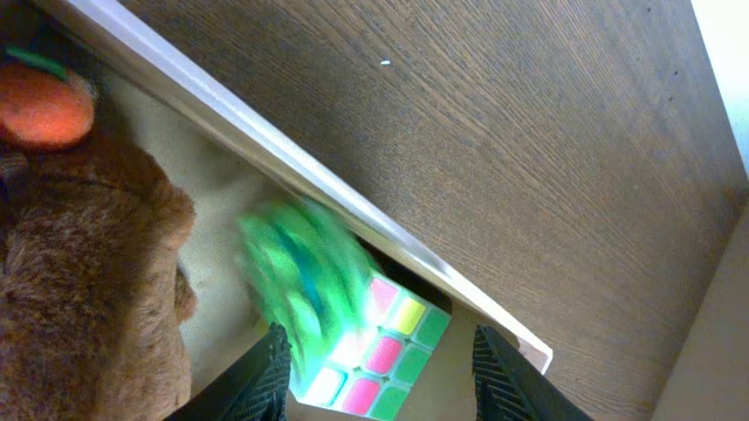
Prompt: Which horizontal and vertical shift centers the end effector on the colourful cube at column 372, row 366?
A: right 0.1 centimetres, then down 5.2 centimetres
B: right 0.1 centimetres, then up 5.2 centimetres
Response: A

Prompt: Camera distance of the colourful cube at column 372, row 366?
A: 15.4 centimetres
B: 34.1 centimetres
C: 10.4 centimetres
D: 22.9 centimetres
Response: A

